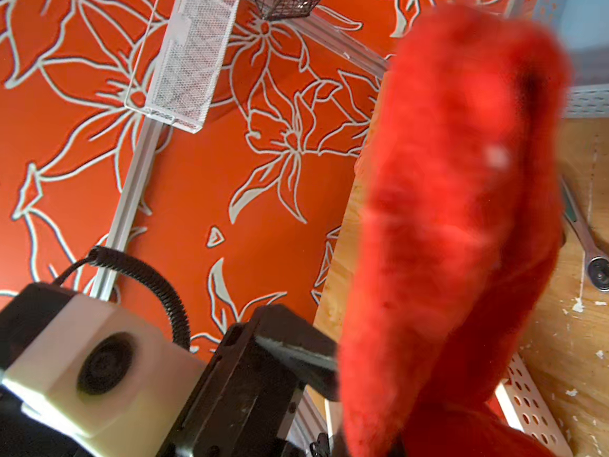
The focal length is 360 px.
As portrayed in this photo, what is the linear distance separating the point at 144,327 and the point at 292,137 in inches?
27.63

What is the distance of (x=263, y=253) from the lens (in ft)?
2.78

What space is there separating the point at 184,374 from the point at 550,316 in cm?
35.0

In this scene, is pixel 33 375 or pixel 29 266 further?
pixel 29 266

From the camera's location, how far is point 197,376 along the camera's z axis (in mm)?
195

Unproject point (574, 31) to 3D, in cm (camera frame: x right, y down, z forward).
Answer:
(33.3, -22.7, 37.7)

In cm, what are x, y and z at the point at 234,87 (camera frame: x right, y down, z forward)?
(-14.1, -28.0, 78.2)

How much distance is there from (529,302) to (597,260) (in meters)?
0.29

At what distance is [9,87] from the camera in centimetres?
66.7

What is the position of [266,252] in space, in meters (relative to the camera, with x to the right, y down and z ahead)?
(-0.079, 0.050, 0.851)

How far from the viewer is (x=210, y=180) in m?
0.79

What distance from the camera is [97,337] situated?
0.518 feet

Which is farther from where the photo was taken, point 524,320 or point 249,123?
point 249,123

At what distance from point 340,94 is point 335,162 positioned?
0.16 m

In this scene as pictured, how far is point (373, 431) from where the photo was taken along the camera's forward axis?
0.07 metres

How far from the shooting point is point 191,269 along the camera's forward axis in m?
0.80

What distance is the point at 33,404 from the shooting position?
0.15 metres

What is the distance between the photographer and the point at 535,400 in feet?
1.03

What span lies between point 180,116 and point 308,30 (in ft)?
1.24

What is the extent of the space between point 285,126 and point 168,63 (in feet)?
0.94

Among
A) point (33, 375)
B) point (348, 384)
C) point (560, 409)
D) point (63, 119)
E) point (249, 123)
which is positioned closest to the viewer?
point (348, 384)

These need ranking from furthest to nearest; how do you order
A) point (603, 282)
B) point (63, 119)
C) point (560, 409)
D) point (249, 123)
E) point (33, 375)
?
point (249, 123)
point (63, 119)
point (560, 409)
point (603, 282)
point (33, 375)

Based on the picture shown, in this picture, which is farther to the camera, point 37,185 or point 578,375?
point 37,185
